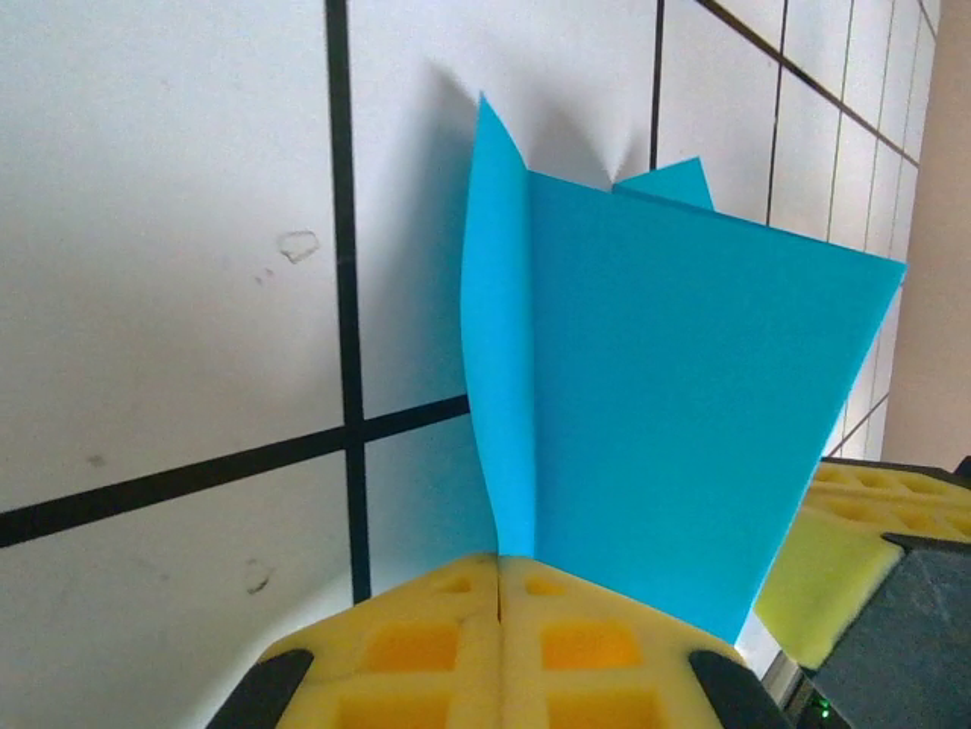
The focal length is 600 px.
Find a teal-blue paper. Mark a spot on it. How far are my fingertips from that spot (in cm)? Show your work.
Where the fingertips would meet: at (491, 586), depth ~ 9.4 cm
Teal-blue paper: at (665, 350), depth ~ 11.2 cm
Ahead = object depth - fingertip depth = 11.2 - 9.4 = 1.8 cm
Right of the fingertips ~ 3.3 cm
Down from the fingertips ~ -3.8 cm
Distance = sqrt(ahead**2 + right**2 + down**2) = sqrt(1.8**2 + 3.3**2 + (-3.8)**2) = 5.3 cm
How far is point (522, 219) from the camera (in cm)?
11.7
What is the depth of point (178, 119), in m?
0.072
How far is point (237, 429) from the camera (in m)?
0.083
